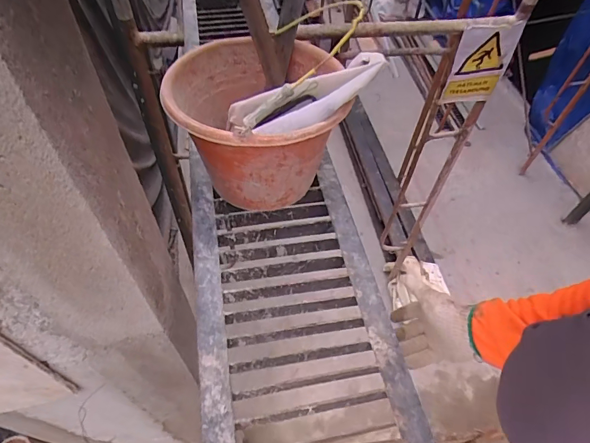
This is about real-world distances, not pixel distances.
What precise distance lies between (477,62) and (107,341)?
1320 millimetres

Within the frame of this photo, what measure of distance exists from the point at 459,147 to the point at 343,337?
0.920m

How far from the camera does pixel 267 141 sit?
0.516 meters

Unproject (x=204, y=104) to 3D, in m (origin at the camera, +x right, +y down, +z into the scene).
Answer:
(-0.160, -0.206, 0.698)

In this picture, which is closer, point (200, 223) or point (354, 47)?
point (200, 223)

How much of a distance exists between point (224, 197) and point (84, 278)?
0.298m

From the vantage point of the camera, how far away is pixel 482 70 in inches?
52.44

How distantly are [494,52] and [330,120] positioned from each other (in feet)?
3.368

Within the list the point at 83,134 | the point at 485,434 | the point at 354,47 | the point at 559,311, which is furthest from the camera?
the point at 354,47

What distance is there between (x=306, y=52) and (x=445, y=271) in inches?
90.97

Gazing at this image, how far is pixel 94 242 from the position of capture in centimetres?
39.0

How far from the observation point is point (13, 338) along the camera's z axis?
51.1cm

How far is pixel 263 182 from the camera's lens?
0.618 meters

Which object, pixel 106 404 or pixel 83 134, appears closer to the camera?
pixel 83 134

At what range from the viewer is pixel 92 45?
81.46 inches

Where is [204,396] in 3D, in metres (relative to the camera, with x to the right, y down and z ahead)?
(-0.112, 0.216, 0.490)

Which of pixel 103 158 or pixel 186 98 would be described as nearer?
pixel 103 158

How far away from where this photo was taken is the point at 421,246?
8.480ft

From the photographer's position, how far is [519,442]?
237 mm

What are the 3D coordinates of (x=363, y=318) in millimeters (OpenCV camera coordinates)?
(98, 139, 568)

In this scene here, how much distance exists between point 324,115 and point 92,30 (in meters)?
2.037

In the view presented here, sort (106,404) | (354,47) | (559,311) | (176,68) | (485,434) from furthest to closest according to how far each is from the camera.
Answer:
(354,47), (485,434), (106,404), (176,68), (559,311)

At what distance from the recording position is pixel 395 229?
9.094 feet
